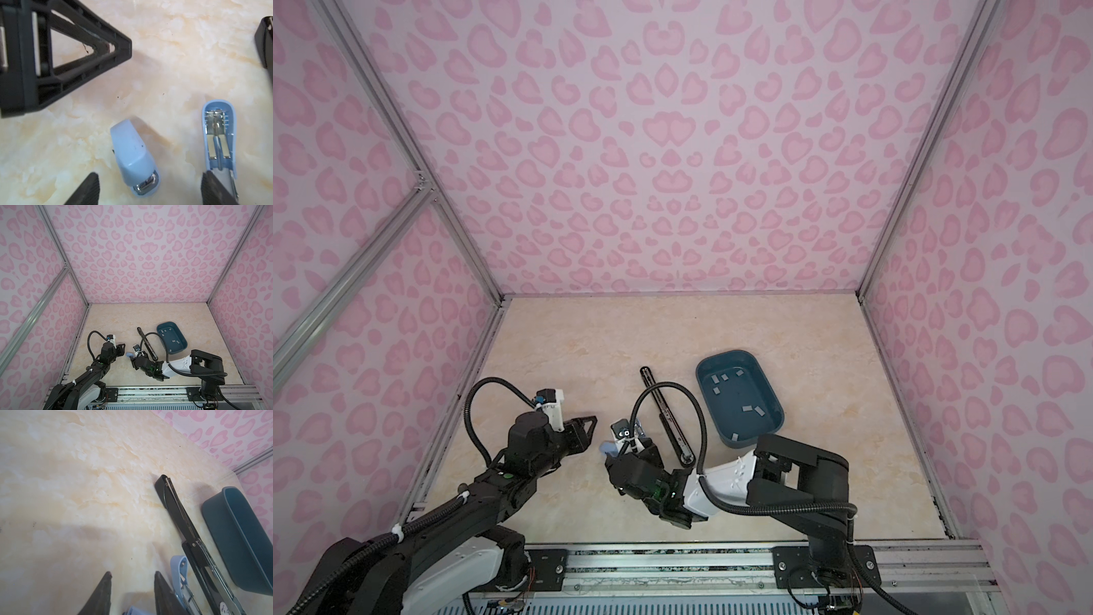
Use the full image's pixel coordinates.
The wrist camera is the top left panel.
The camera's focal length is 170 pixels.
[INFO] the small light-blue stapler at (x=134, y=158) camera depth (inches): 5
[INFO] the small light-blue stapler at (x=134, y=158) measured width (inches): 1
